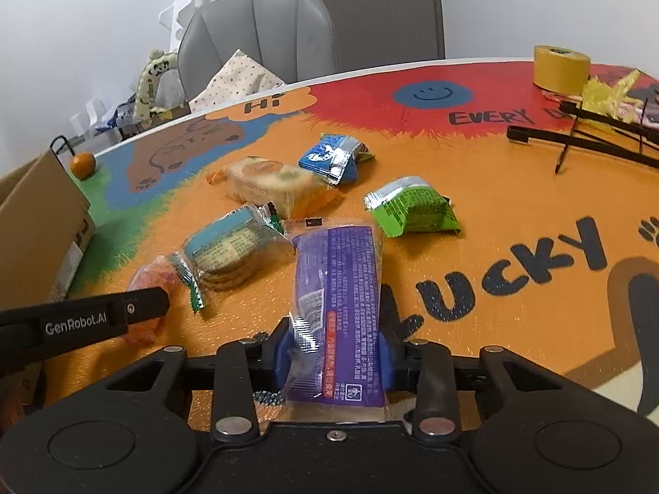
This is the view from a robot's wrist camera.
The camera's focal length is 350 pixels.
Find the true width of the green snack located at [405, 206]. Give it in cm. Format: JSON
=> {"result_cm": 3.4}
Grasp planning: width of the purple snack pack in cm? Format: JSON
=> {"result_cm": 3.4}
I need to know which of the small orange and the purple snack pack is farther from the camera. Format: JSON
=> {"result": "small orange"}
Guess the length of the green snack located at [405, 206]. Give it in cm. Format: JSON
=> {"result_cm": 5.0}
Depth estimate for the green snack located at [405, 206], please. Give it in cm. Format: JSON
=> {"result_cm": 19.1}
